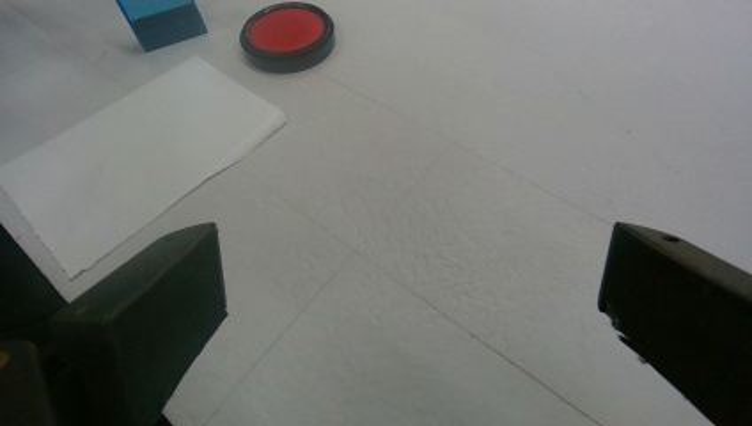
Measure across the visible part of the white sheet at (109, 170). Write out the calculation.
True size ~ 14.7 cm
Endpoints: (32, 227), (233, 81)
Apparent size = sqrt((233 - 32)**2 + (227 - 81)**2) = 248 px
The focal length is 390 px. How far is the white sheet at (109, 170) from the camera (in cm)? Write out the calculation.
Depth = focal length * true size / apparent size = 390 * 14.7 / 248 = 23.1 cm
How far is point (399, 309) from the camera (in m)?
0.18
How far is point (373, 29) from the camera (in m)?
0.30
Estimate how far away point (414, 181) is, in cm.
22.0
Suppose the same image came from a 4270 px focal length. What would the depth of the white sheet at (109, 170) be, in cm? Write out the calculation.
Depth = focal length * true size / apparent size = 4270 * 14.7 / 248 = 253.1 cm
